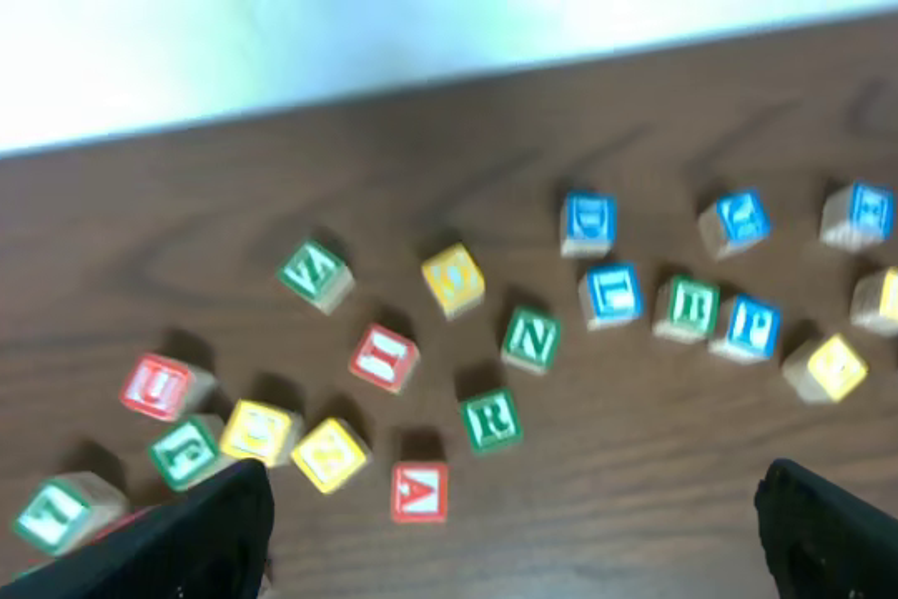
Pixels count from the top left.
1. I need to center on the pale-yellow-topped wooden cube at pixel (x=261, y=433). Shift left or right?
Left.
2. Q: how far are the fingertips from the blue-framed cube at pixel (x=612, y=297), in mm?
Roughly 248 mm.
